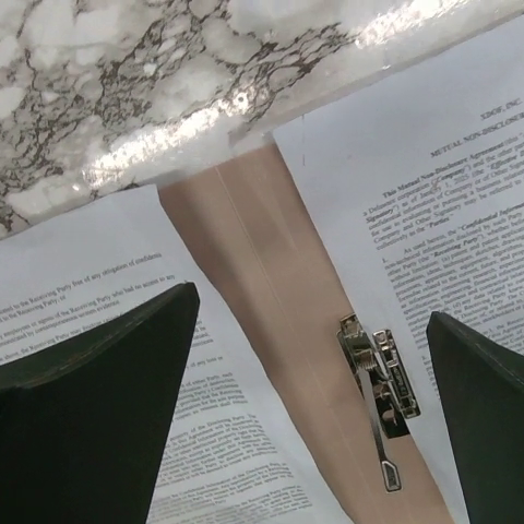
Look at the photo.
- The sheet @ x=489, y=186 sits on which side of the fingers, left or right?
- Right.
- What's the left-right separation from the fingertips to the metal clip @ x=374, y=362?
- Right: 1.4 inches.
- Give me the range from the camera to the sheet @ x=489, y=186.
- 8.7 inches.
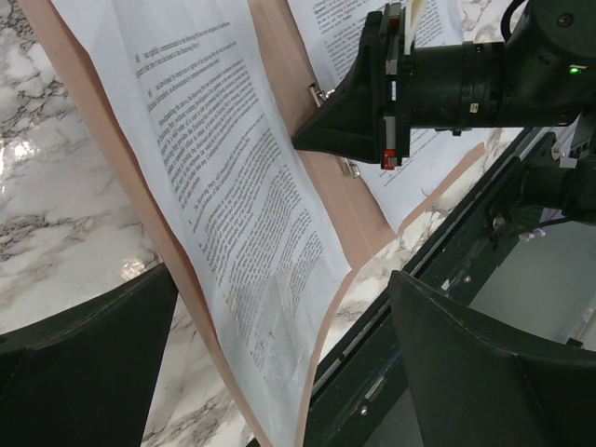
- The metal clip sits on which side of the fingers, left or right?
- Right.
- What's the left-right separation from the fingertips to the sheet @ x=330, y=23?
- Right: 1.3 inches.
- Give me the range from the camera to the sheet @ x=330, y=23.
- 13.1 inches.
